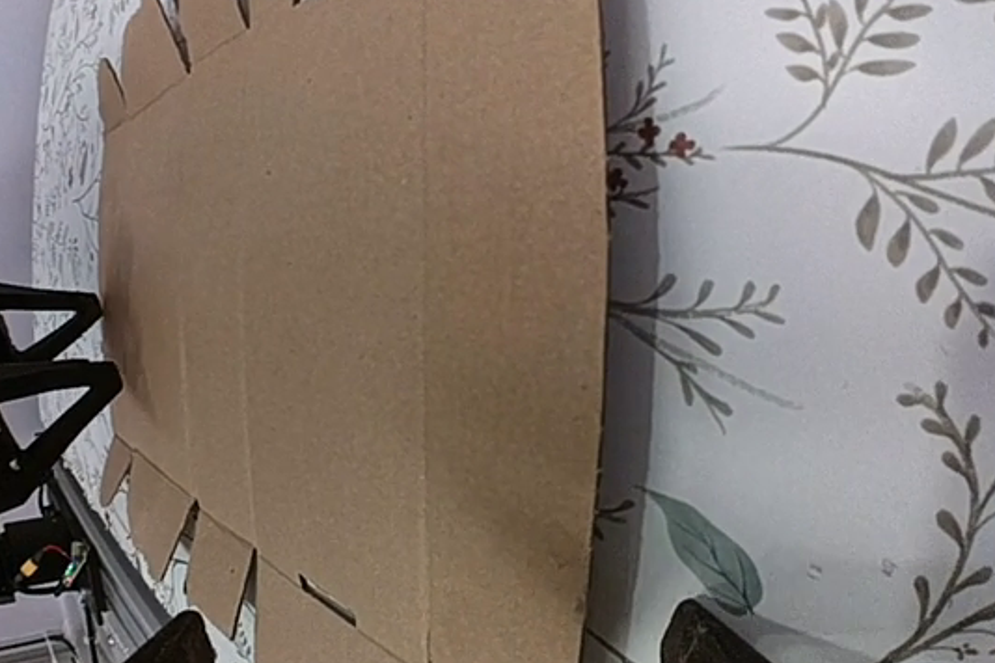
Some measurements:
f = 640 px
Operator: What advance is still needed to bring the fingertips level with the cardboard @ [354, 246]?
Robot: The cardboard @ [354, 246] is 8.2 centimeters ahead.
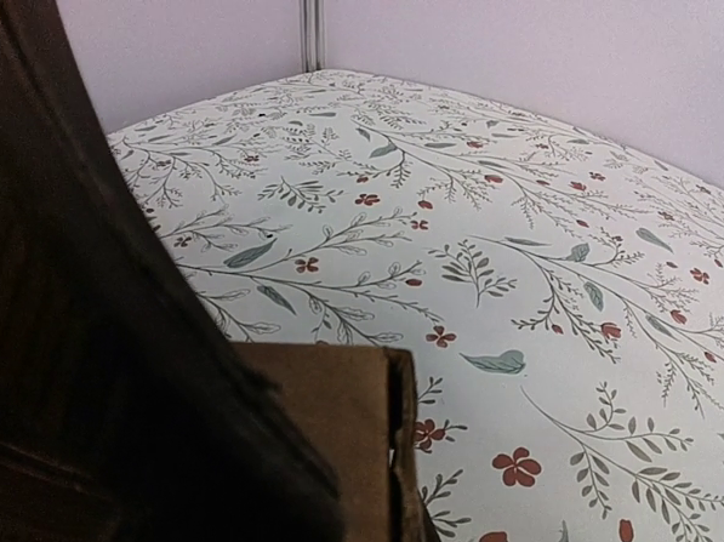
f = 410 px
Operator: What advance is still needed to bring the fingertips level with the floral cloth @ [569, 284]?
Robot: The floral cloth @ [569, 284] is 12.9 centimeters ahead.
